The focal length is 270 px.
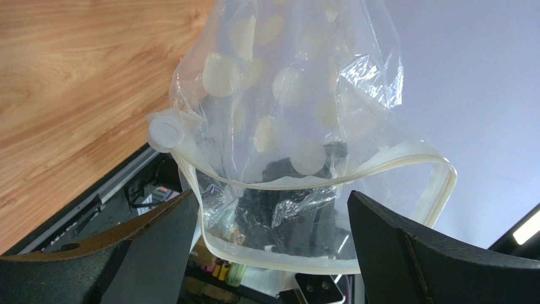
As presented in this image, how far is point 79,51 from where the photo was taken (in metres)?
0.316

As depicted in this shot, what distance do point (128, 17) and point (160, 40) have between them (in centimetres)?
8.7

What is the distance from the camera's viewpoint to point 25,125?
0.283 meters

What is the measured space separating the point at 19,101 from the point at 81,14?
4.55 inches

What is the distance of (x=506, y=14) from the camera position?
540 millimetres

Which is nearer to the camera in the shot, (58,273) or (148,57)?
(58,273)

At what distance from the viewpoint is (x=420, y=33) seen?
1.968ft

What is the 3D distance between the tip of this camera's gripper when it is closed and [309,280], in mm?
180

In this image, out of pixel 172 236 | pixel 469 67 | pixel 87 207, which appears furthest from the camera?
pixel 469 67

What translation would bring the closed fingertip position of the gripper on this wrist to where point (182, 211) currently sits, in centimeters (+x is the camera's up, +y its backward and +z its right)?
(-0.6, 2.9, -4.0)

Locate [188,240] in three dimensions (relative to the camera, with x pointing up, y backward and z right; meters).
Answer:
(-0.041, -0.130, -0.040)

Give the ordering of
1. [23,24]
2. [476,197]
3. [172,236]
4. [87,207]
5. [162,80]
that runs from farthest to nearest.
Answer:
[476,197], [162,80], [87,207], [23,24], [172,236]

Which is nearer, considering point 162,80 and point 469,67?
point 162,80

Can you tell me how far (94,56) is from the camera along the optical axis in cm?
33.6

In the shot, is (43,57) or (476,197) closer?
(43,57)

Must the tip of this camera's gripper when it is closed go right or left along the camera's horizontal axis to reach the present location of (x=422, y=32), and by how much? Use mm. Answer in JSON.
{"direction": "right", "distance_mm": 329}

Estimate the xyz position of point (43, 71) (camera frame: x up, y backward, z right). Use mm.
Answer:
(87, -282, -240)

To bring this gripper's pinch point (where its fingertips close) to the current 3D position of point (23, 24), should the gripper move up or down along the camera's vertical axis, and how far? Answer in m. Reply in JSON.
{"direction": "up", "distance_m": 0.140}

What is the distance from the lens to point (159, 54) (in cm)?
46.4

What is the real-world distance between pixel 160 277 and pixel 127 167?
0.448 m

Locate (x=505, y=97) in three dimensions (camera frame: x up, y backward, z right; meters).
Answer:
(0.129, -0.612, 0.523)

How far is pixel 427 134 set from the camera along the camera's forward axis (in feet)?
2.309

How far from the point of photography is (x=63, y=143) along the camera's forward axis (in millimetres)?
334

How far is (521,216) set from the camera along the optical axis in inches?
29.43

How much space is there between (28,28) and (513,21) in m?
0.780

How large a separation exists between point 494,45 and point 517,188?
39.0cm

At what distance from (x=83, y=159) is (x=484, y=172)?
2.904ft
